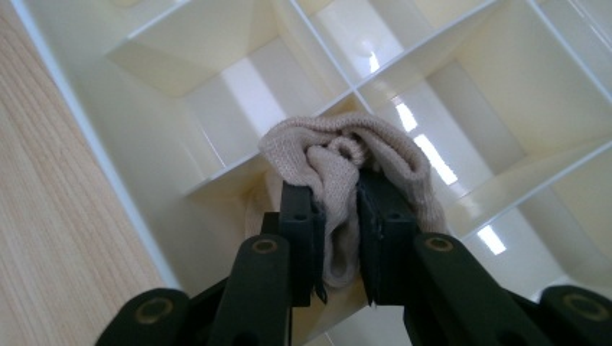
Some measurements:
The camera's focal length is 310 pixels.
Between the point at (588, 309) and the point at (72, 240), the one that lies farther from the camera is the point at (72, 240).
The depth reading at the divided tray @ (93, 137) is 73 mm.
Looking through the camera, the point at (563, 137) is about 118 mm away.
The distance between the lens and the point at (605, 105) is 98 mm.
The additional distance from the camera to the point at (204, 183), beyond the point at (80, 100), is 34 mm.
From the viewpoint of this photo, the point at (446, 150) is 143 mm away.
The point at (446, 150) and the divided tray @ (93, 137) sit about 134 mm from each other.
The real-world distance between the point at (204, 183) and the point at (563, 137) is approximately 135 mm.
